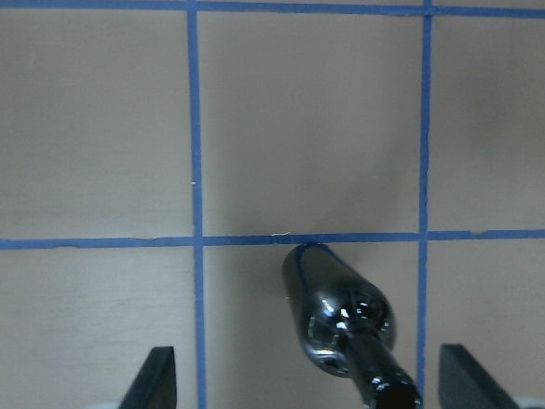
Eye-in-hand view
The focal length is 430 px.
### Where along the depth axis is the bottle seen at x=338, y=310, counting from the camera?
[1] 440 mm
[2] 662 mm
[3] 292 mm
3

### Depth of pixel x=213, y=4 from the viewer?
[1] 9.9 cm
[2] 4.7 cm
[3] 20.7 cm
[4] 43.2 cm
4

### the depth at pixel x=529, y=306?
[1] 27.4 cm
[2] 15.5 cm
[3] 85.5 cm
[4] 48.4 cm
4

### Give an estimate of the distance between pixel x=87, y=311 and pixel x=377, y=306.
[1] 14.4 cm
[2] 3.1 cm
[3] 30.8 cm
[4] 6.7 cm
3

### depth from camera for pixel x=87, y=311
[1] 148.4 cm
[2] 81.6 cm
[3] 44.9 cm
3

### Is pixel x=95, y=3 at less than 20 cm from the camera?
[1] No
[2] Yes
1

